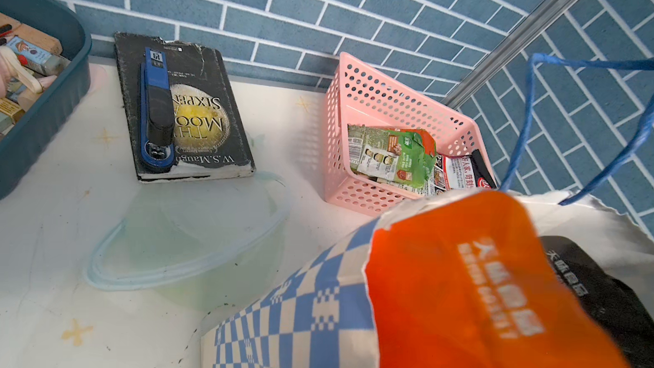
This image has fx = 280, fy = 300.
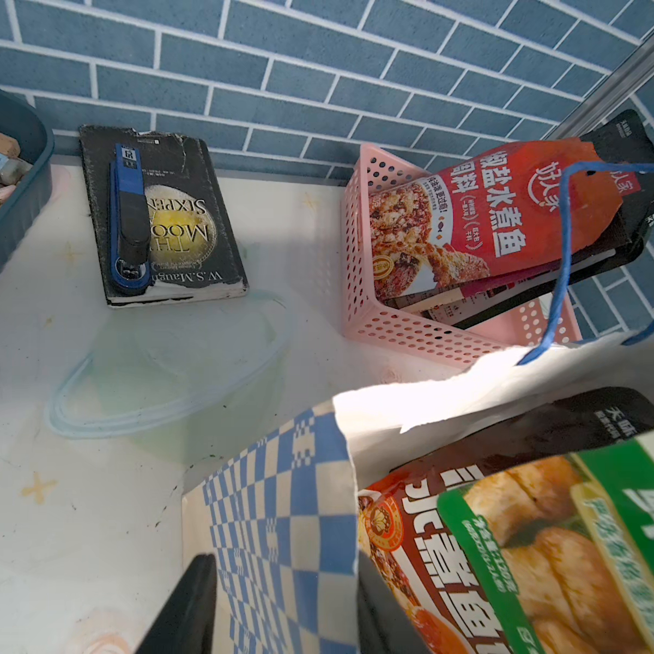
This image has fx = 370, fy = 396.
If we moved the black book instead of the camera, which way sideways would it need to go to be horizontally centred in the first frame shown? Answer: right
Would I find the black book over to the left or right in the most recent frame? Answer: left
